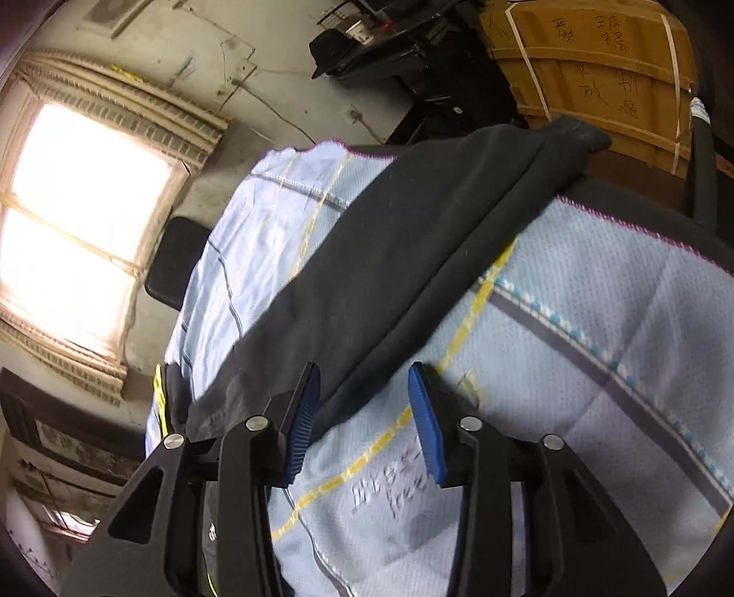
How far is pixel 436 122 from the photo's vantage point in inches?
43.42

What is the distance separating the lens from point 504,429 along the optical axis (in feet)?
0.271

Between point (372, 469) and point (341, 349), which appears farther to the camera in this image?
point (341, 349)

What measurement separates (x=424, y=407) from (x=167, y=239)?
1371 millimetres

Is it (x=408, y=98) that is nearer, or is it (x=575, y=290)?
(x=575, y=290)

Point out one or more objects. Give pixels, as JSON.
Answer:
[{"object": "strapped cardboard box", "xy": [596, 69]}]

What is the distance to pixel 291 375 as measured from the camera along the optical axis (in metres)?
0.172

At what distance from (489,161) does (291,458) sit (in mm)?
141

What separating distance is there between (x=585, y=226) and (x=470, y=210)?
5.1 cm

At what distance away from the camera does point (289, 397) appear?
0.093 m

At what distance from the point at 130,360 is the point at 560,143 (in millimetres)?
1814

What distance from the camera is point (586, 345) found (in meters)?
0.071

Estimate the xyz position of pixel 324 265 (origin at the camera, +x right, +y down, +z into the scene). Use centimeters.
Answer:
(-2.6, -2.4, 18.4)

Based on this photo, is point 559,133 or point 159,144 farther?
point 159,144

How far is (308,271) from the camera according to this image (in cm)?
19.6

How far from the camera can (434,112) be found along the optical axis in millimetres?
1011

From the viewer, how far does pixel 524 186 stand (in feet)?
0.319

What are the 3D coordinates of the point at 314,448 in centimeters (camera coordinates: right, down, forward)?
(-2.7, 8.3, 14.2)
